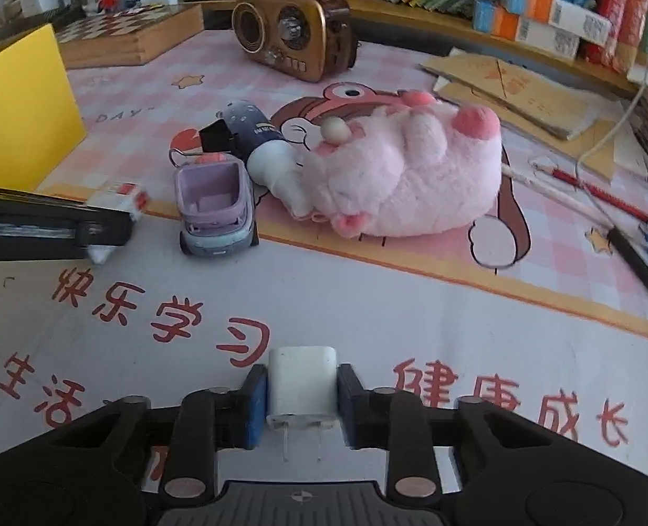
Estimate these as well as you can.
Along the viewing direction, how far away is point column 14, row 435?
135mm
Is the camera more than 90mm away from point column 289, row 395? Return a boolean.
True
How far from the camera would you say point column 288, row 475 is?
140mm
